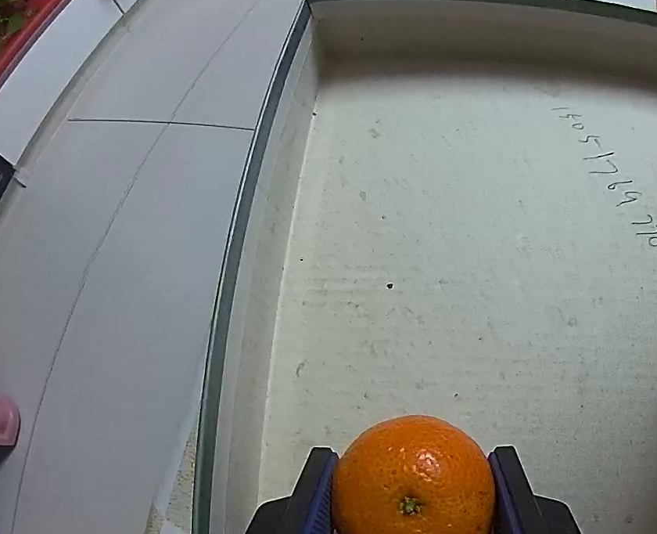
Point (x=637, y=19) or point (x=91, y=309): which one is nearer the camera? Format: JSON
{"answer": "point (x=637, y=19)"}

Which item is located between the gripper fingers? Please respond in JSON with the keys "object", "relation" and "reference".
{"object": "orange citrus fruit", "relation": "between", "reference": "gripper fingers"}

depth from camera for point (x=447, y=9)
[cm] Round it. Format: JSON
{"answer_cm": 16}

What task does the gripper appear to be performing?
The gripper appears to be picking up or placing an item of fruit.

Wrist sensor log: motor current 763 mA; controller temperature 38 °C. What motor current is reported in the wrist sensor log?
The reported motor current is 763 mA.

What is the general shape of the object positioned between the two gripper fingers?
Round, nearly spherical

